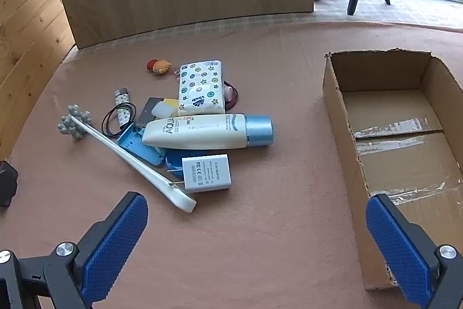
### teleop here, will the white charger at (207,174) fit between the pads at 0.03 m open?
No

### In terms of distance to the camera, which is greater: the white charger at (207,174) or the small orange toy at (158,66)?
The small orange toy

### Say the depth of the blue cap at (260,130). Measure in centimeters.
Approximately 28.1 cm

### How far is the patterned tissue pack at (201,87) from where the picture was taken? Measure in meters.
Approximately 0.308 m

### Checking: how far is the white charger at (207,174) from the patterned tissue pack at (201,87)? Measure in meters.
Approximately 0.110 m

